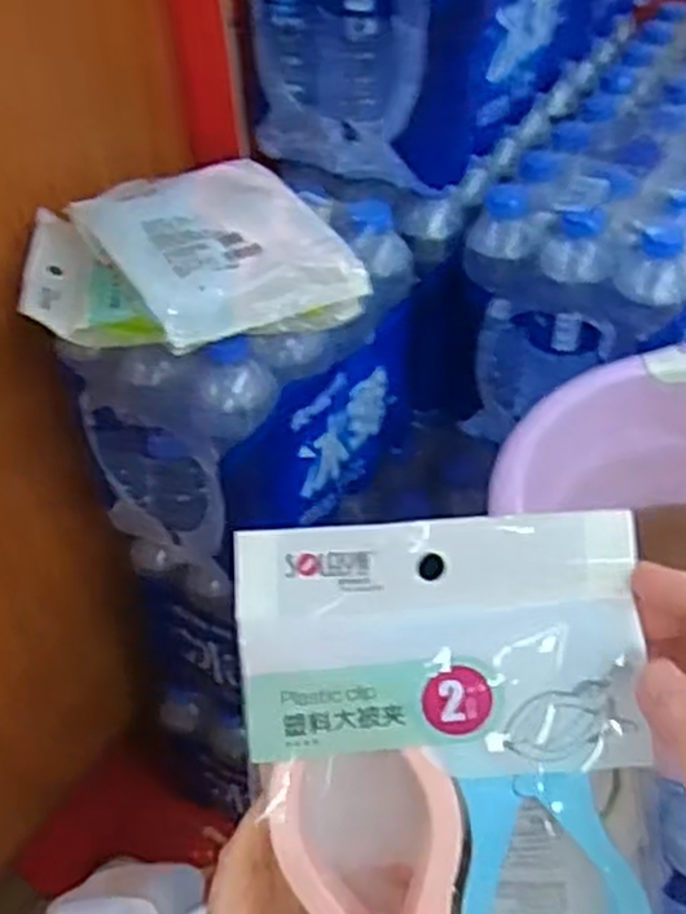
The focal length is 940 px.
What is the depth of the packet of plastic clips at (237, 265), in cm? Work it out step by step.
Edge pixels: (69, 206), (369, 292)
Real size ≈ 20.5 cm
Size in the image = √((369 − 69)² + (292 − 206)²) = 312 px
Distance = focal length × real size / size in the image = 940 × 20.5 / 312 = 61.8 cm
